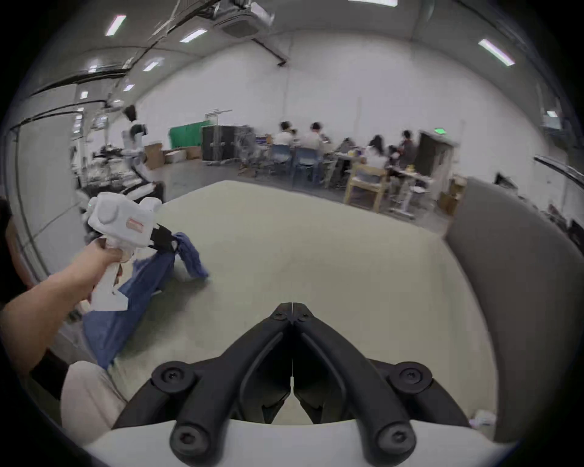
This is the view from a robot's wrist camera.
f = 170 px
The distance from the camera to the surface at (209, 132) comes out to 4.2 m.
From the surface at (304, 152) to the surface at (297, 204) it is 2.1 m.
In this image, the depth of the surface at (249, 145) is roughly 3.4 m.
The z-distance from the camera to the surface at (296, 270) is 0.6 m.
